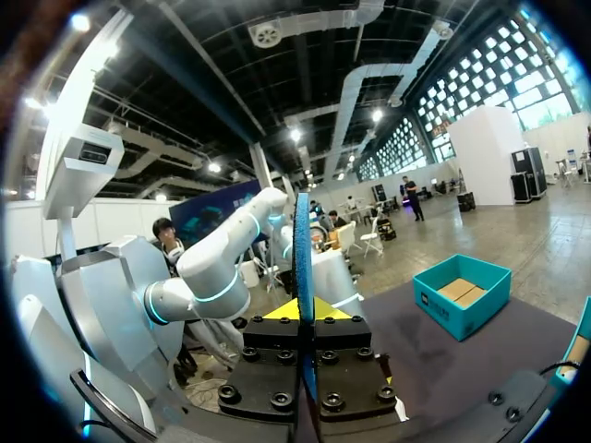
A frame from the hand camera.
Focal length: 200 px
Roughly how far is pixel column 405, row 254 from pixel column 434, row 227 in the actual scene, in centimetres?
160.8cm
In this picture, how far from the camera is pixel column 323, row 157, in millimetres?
6913mm
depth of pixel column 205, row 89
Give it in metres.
2.959m
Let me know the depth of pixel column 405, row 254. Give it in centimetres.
340.9cm
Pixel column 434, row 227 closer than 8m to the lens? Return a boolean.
true
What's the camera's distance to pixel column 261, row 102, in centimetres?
453.1cm
